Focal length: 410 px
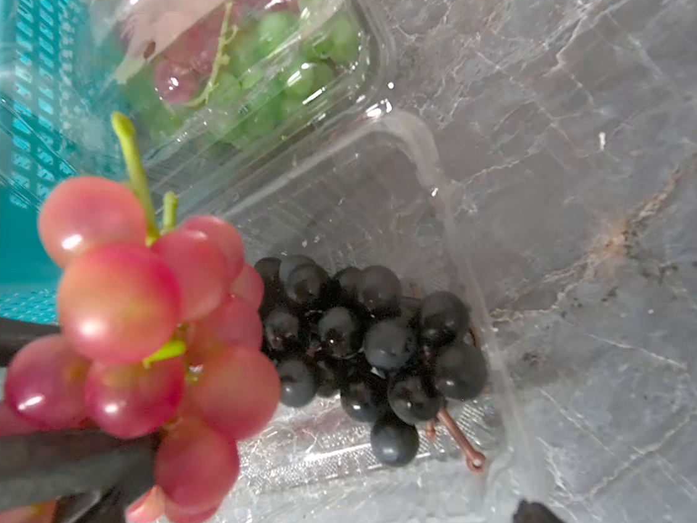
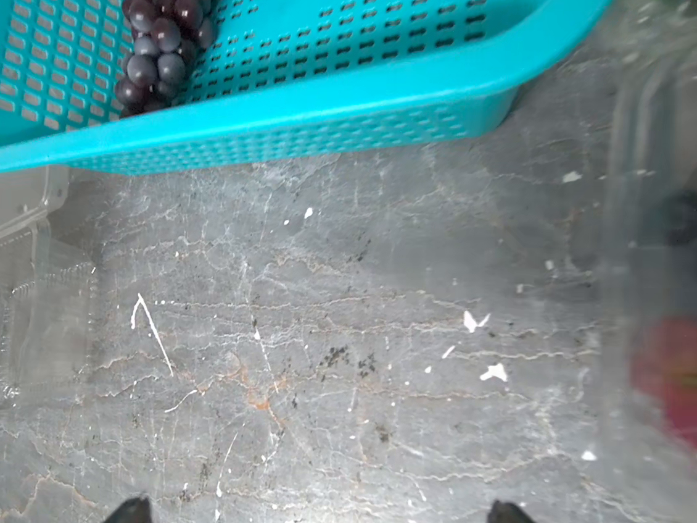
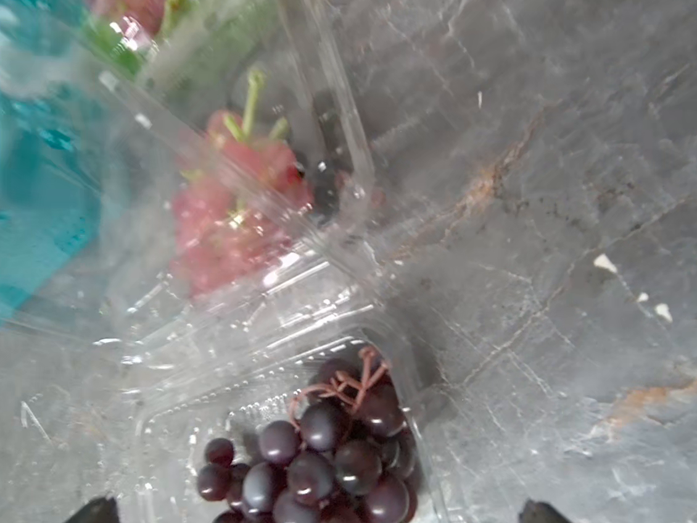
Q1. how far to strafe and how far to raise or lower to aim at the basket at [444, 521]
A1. 54 mm right, 90 mm down

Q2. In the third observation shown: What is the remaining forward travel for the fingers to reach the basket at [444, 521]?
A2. approximately 64 mm

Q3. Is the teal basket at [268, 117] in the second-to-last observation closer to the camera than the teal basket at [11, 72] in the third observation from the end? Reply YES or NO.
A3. YES

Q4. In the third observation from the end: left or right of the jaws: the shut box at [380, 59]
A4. right

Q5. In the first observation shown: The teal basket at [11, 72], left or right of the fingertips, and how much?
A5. 161 mm left

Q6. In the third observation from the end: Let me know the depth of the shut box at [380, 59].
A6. approximately 218 mm

